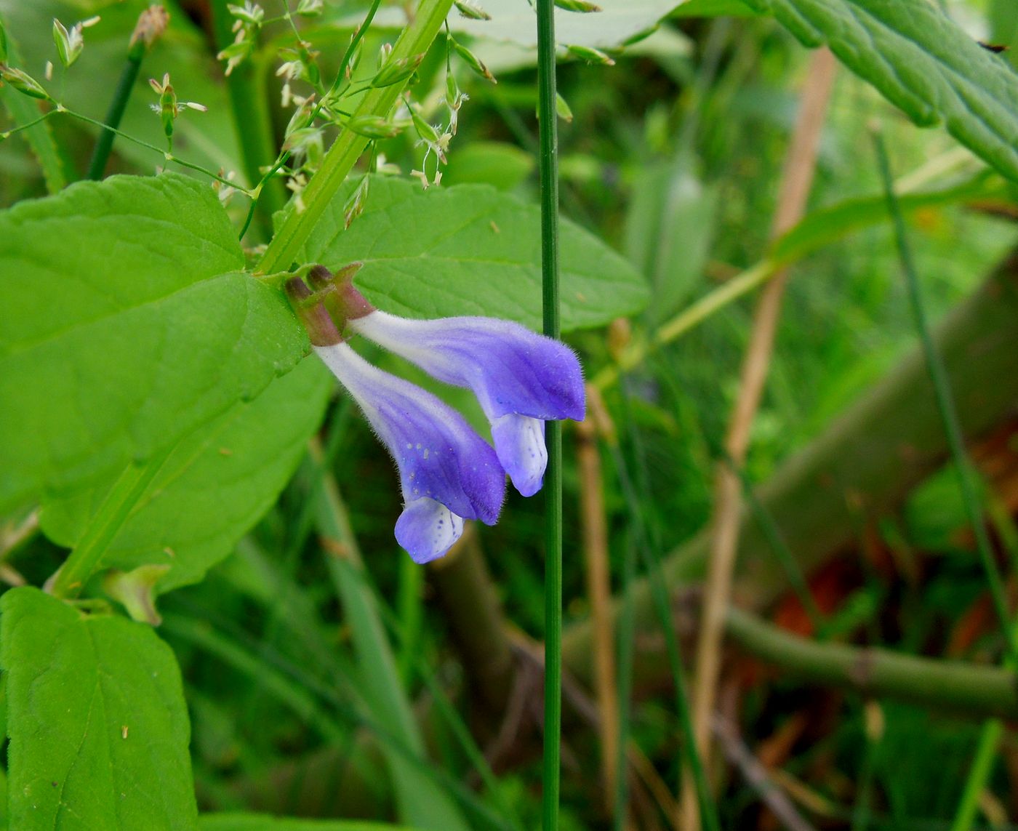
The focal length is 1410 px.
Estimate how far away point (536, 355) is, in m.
0.078
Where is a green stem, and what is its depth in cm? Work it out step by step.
Position in the image: (106, 526)
Edge pixels: (57, 596), (170, 447)
Size in the image = sqrt((170 - 57)**2 + (596 - 447)**2) = 187 px
Physical size ~ 1.1 cm
Distance from the camera = focal length * physical size / size in the image = 1410 * 1.1 / 187 = 8.3 cm
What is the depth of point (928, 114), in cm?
7.5
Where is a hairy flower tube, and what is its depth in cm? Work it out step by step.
Position in the image: (414, 443)
Edge pixels: (294, 278), (490, 525)
Size in the image = sqrt((490 - 294)**2 + (525 - 278)**2) = 315 px
Physical size ~ 1.8 cm
Distance from the camera = focal length * physical size / size in the image = 1410 * 1.8 / 315 = 8.1 cm
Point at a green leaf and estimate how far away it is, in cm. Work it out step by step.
Position in the image: (470, 257)
Edge pixels: (315, 229), (644, 290)
Size in the image = sqrt((644 - 315)**2 + (290 - 229)**2) = 335 px
Physical size ~ 2.0 cm
Distance from the camera = focal length * physical size / size in the image = 1410 * 2.0 / 335 = 8.4 cm
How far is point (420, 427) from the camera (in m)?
0.079
